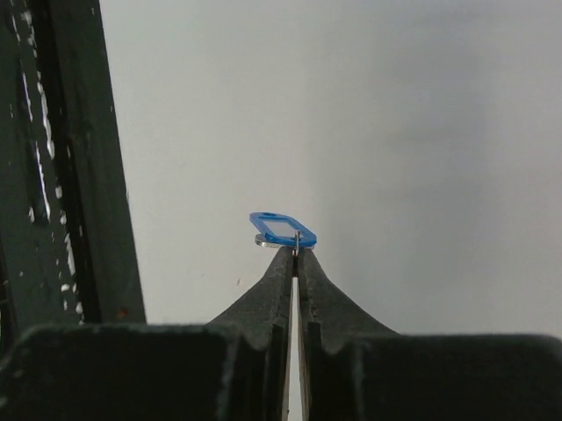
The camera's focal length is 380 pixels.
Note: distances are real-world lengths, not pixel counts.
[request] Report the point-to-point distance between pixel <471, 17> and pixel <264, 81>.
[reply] Just about 18.7 cm.
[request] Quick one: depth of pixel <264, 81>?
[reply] It's roughly 28.0 cm from the lens.
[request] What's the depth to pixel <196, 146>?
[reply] Estimated at 27.4 cm.
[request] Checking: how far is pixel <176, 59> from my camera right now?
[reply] That's 26.6 cm.
